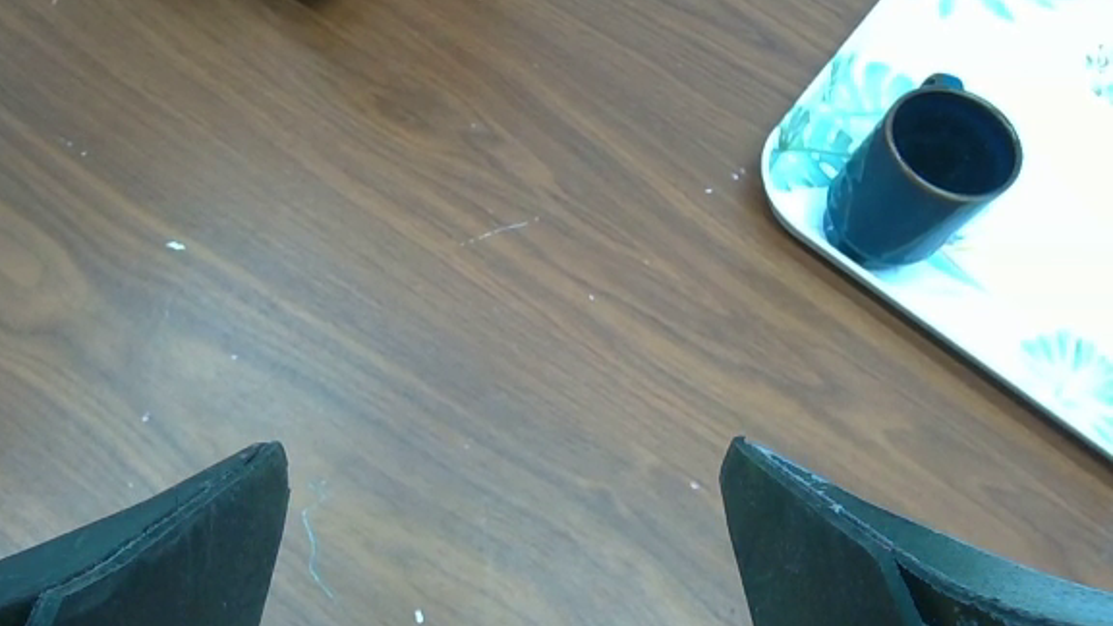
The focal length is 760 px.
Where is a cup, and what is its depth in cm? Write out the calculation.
Position in the image: (943, 151)
Endpoints: (872, 134), (964, 226)
Size in pixels = √((964 - 872)² + (226 - 134)²) = 130 px
Physical size ≈ 6.2 cm
Depth = focal length · physical size / size in pixels = 760 · 6.2 / 130 = 36.2 cm
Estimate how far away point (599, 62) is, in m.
0.445
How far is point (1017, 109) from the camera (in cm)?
46.3
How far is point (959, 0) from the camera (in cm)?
49.3
